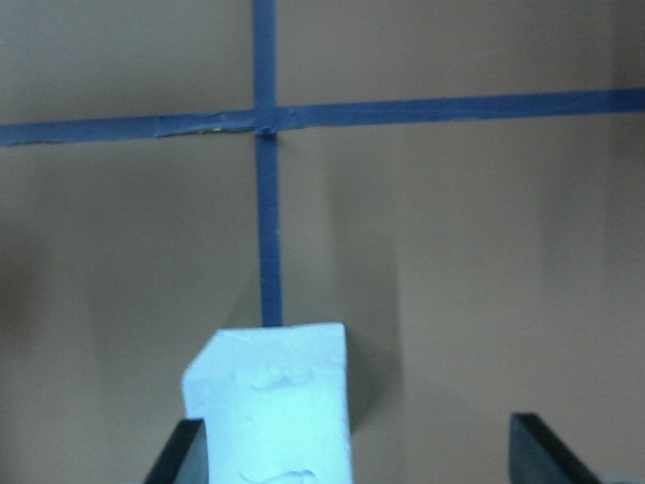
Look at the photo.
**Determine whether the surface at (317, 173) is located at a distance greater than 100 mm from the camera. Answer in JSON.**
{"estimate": true}

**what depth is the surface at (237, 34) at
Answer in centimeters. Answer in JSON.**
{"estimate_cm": 22}

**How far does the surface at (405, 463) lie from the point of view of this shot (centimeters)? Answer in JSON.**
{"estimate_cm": 24}

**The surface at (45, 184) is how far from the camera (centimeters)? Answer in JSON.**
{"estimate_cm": 23}

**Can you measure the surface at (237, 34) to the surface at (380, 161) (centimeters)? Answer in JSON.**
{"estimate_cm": 8}

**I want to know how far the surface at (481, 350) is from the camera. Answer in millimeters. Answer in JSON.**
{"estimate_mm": 234}

